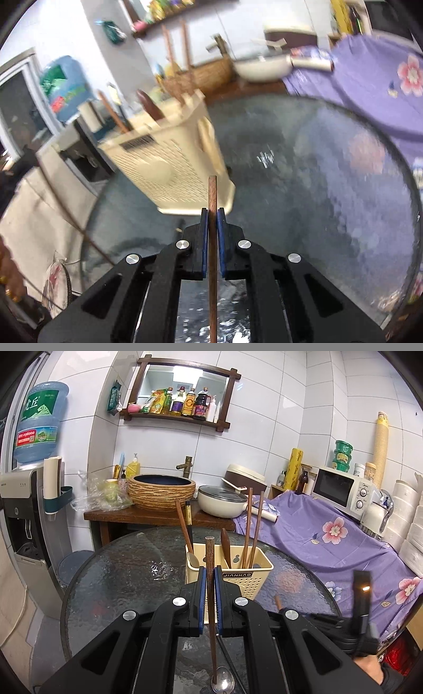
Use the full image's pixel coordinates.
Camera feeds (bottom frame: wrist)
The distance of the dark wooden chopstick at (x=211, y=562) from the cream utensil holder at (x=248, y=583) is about 16.4 cm.
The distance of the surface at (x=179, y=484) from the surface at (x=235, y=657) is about 97.1 cm.
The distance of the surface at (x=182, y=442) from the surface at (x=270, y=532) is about 83.0 cm.
